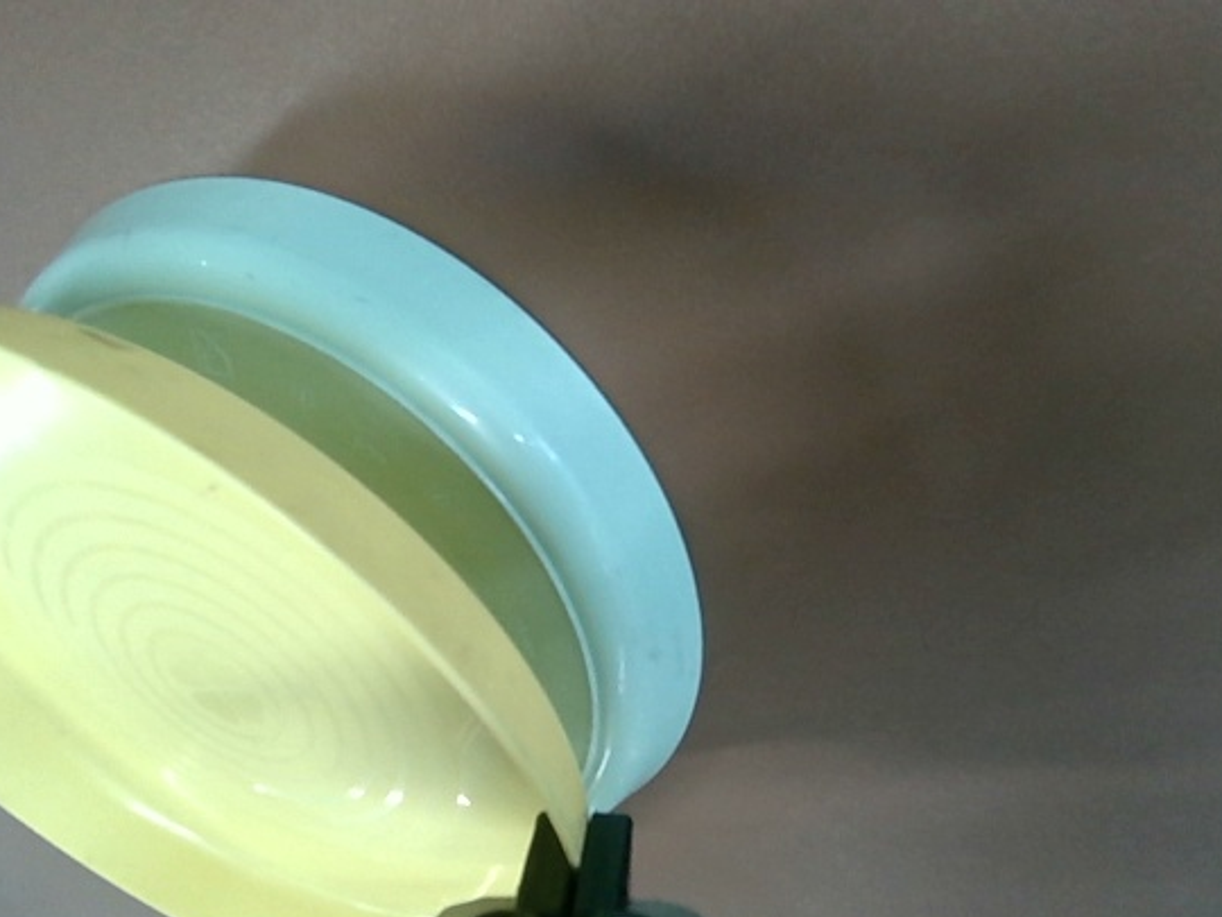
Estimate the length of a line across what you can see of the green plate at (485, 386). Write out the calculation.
True size ≈ 14.7 cm
Opposite edges: (144, 190), (698, 684)
Size in pixels = √((698 − 144)² + (684 − 190)²) = 742 px
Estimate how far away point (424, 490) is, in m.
0.14
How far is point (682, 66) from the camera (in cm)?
12.7
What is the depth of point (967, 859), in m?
0.20
